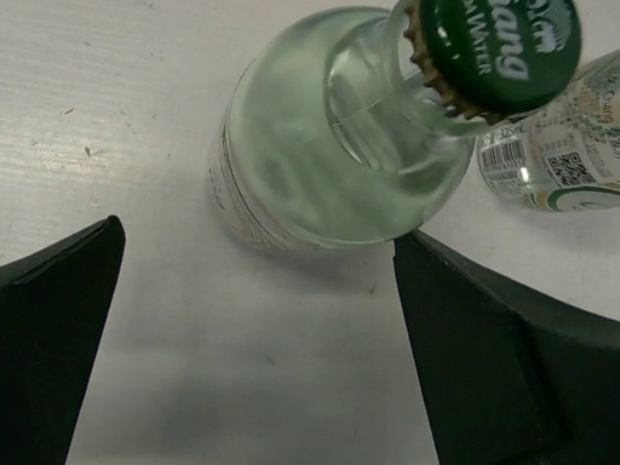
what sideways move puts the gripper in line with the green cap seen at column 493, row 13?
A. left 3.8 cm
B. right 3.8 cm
B
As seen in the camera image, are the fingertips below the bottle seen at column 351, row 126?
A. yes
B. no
A
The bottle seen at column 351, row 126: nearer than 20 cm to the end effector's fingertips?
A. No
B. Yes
B
